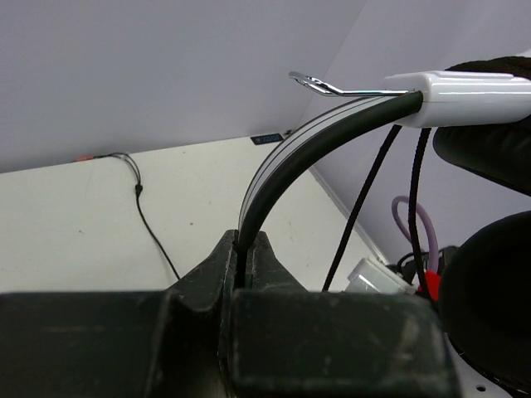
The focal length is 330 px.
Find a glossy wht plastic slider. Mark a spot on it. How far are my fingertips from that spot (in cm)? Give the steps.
Where the fingertips would meet: pixel (247, 238), depth ≈ 14.9 cm
Glossy wht plastic slider: pixel (460, 99), depth ≈ 10.3 cm
Forward = object depth - fingertip depth = 10.3 - 14.9 = -4.6 cm
Right of the fingertips ≈ 6.9 cm
Down from the fingertips ≈ -5.0 cm
Distance = √(forward² + right² + down²) = √((-4.6)² + 6.9² + (-5.0)²) = 9.7 cm
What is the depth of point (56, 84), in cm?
53.8
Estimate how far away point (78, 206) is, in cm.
62.1
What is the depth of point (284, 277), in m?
0.089
